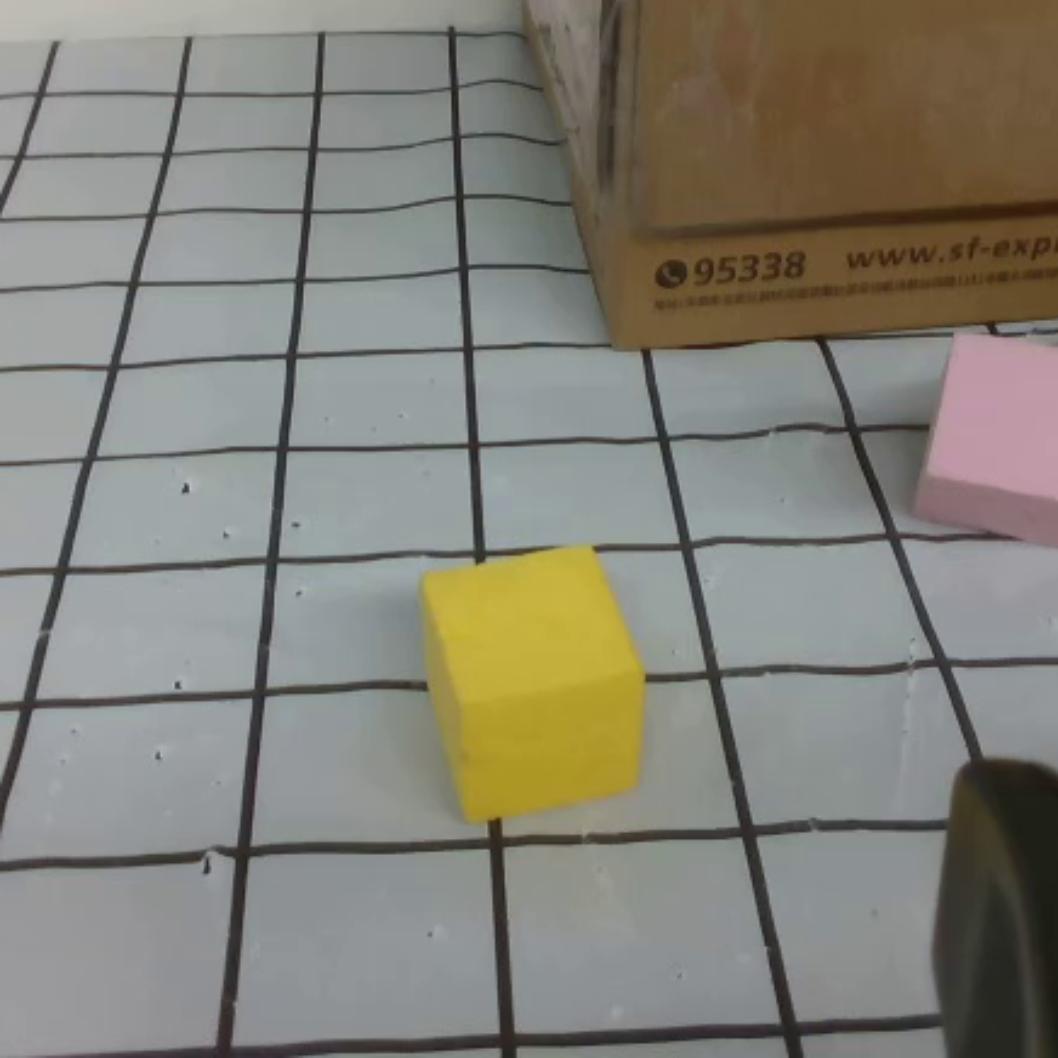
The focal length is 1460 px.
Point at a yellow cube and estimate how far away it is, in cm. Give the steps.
Location: (532, 678)
Opposite edges: (513, 558), (559, 806)
Size in the image = sqrt((559 - 513)^2 + (806 - 558)^2) = 252 px
Physical size: about 4.9 cm
Distance = focal length * physical size / size in the image = 1460 * 4.9 / 252 = 28.4 cm
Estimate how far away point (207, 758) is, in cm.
29.7
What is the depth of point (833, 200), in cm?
36.7
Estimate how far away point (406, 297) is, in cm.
42.0
